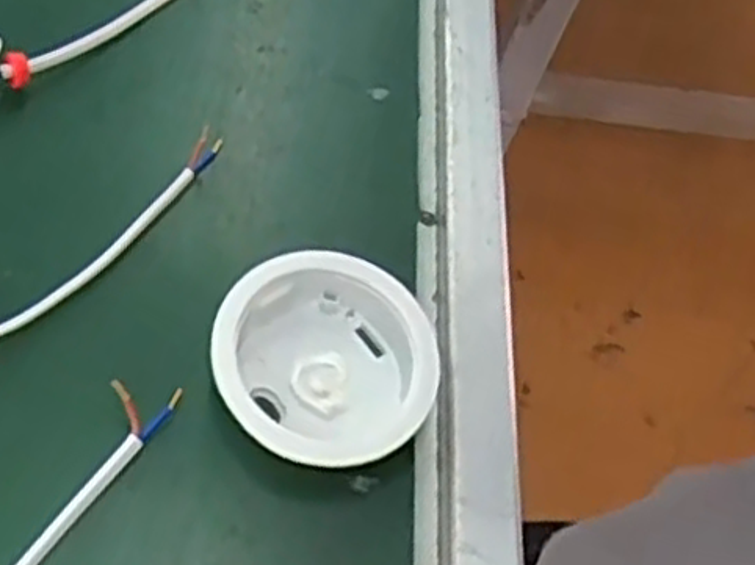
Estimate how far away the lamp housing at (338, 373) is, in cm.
33.2
